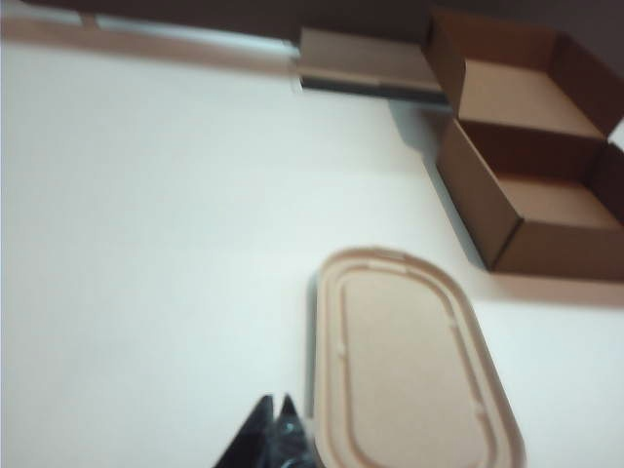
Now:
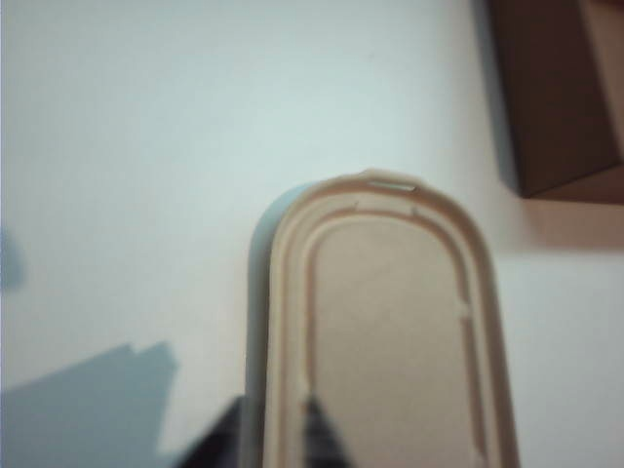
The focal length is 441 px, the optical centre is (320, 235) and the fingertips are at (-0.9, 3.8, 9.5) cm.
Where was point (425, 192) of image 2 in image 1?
[412, 258]
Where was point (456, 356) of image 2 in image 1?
[450, 347]
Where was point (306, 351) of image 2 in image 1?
[342, 333]
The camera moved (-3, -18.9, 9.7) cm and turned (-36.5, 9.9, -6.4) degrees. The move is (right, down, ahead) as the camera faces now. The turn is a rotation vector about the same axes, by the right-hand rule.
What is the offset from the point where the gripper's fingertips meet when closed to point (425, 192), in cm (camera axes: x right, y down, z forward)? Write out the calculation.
Same point in image 1: (412, 258)
Lens distortion: small
Without the rotation = (412, 258) rotated by (36.5, -9.9, 6.4) degrees = (356, -45)
Disparity in y = -45 − 192 = -237 px
Pixels from centre = -45 − 235 = -280 px
Depth = (focal length × move down − pixels from centre × move ahead) / disparity = (441 × (-18.9) − (-280) × 9.7) / (-237) = (-8334.9 − (-2716)) / (-237) = -5618.9 / (-237) = 23.7 cm
Right of the camera = (x − centre x) × depth / focal length = (425 − 320) × 23.7 / 441 = 5.6 cm
Down from the camera = (y − centre y) × depth / focal length = (192 − 235) × 23.7 / 441 = -2.3 cm
Offset = (right, down, depth) − fingertips = (5.6, -2.3, 23.7) − (-0.9, 3.8, 9.5) = (6.5, -6.1, 14.2) cm
Would closing now pinch that exact spot? no
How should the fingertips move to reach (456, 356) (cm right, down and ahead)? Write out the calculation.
Same point in image 1: (450, 347)
Lens distortion: small
Without the rotation = (450, 347) rotated by (36.5, -9.9, 6.4) degrees = (375, 66)
Disparity in y = 66 − 356 = -290 px
Pixels from centre = 66 − 235 = -169 px
Depth = (focal length × move down − pixels from centre × move ahead) / disparity = (441 × (-18.9) − (-169) × 9.7) / (-290) = (-8334.9 − (-1639.3)) / (-290) = -6695.6 / (-290) = 23.1 cm
Right of the camera = (x − centre x) × depth / focal length = (456 − 320) × 23.1 / 441 = 7.1 cm
Down from the camera = (y − centre y) × depth / focal length = (356 − 235) × 23.1 / 441 = 6.3 cm
Offset = (right, down, depth) − fingertips = (7.1, 6.3, 23.1) − (-0.9, 3.8, 9.5) = (8.0, 2.5, 13.6) cm
Would closing now pinch that exact spot? no
